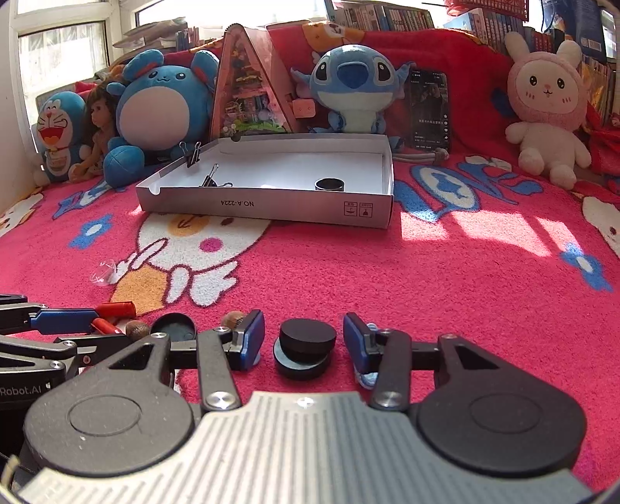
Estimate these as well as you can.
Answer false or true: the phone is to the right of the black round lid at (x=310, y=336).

true

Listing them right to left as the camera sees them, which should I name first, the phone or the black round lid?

the phone

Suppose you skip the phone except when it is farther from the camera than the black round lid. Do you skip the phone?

no

